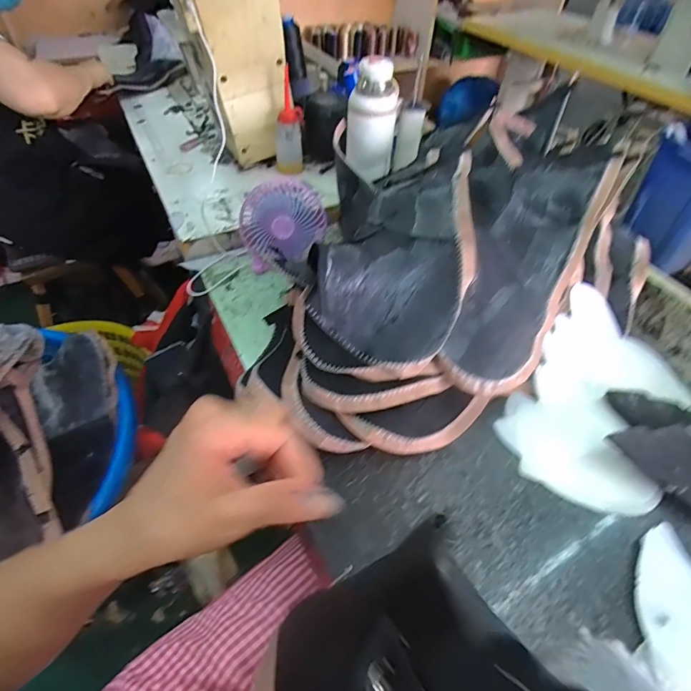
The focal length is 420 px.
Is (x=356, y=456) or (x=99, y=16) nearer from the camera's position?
(x=356, y=456)

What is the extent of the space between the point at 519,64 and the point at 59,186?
2003 millimetres

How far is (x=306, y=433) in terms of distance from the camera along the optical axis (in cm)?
42.4

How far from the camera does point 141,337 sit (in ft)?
2.823

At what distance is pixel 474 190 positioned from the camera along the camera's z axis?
65.4 centimetres

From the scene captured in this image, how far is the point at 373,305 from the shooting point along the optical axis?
46.5cm

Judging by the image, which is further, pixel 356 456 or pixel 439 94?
pixel 439 94

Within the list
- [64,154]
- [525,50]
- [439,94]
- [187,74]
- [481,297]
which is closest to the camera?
[481,297]

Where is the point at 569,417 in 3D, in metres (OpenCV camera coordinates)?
(0.252, 0.081, 0.472)

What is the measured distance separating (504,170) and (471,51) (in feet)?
5.911

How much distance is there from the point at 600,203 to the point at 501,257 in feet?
0.535

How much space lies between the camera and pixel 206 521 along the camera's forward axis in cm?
19.8

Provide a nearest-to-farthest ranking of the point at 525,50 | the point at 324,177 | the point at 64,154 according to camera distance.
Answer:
the point at 324,177 → the point at 64,154 → the point at 525,50

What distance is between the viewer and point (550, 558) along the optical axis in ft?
1.263

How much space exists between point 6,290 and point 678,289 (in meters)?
1.879

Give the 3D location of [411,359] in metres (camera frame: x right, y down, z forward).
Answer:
(0.070, 0.015, 0.442)

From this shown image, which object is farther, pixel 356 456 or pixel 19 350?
pixel 19 350

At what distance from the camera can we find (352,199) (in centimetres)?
66.4

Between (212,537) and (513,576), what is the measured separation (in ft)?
0.982

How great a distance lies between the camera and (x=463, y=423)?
465 mm

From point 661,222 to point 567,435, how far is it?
4.069ft

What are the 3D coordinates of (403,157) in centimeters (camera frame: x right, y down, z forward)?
(10.9, -35.0, 78.0)

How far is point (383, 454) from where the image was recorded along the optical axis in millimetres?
444
